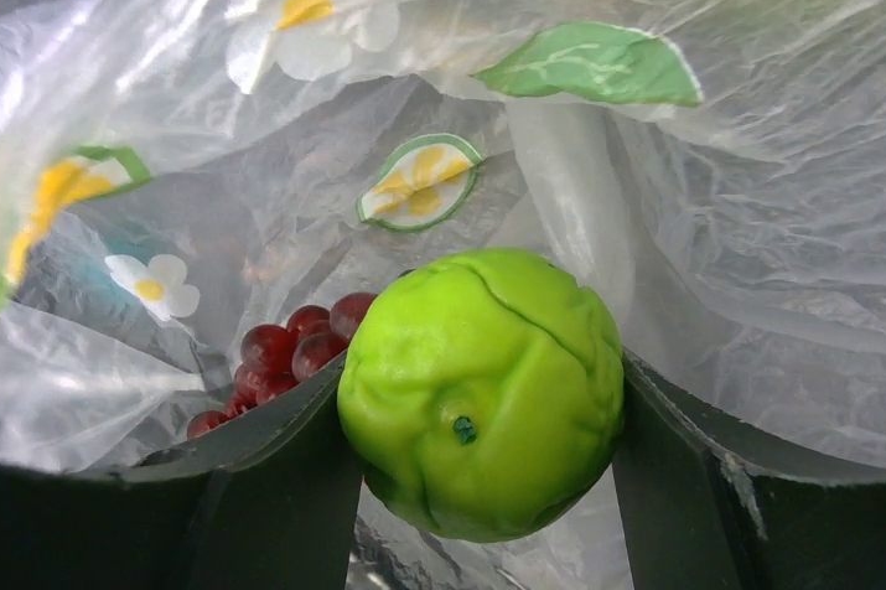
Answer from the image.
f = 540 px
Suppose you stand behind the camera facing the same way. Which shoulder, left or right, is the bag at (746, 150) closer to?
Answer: right
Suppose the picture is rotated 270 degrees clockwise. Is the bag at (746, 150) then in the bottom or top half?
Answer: top
